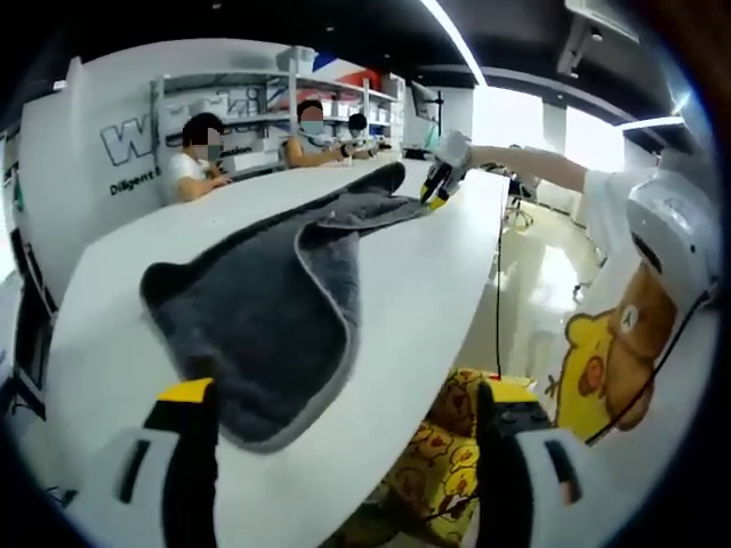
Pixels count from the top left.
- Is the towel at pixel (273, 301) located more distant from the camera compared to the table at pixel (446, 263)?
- No.
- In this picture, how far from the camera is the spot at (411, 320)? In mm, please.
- 245 mm.
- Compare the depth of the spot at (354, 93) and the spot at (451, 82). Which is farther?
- The spot at (451, 82).
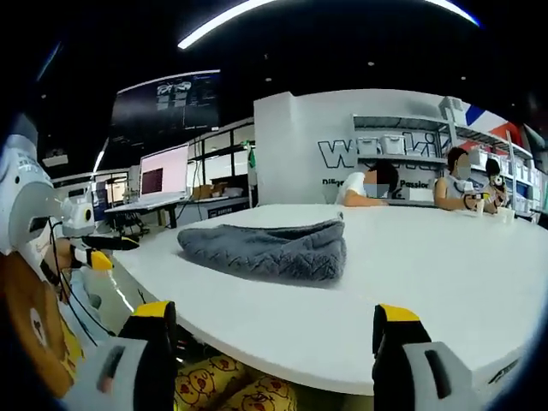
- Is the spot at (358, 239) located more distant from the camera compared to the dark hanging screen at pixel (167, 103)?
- No.
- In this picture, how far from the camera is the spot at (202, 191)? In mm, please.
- 2913 mm.
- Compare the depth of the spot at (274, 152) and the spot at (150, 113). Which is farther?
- The spot at (274, 152).
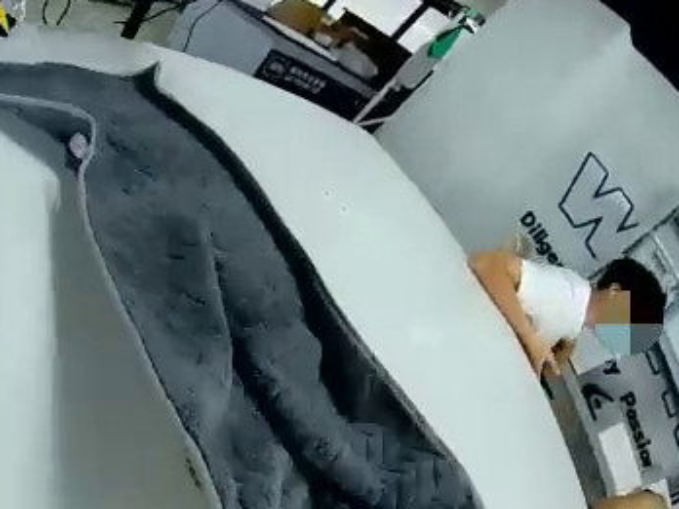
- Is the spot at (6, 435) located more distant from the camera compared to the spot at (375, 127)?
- No.
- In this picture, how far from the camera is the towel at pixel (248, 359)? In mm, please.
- 307 mm.
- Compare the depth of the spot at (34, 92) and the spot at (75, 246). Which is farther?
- The spot at (34, 92).
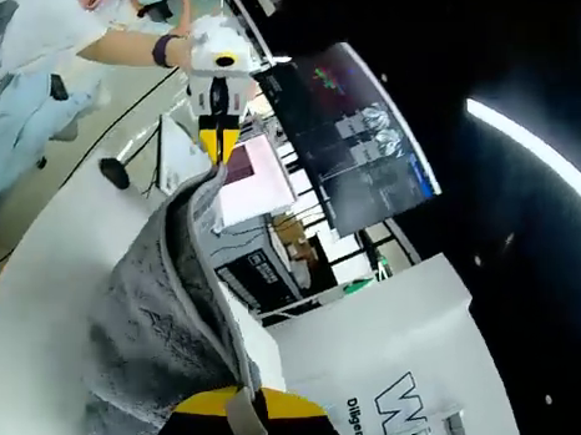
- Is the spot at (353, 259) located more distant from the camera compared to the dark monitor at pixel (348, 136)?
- Yes.
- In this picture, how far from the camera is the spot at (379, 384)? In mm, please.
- 2163 mm.
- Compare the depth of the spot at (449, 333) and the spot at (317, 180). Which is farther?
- The spot at (449, 333).
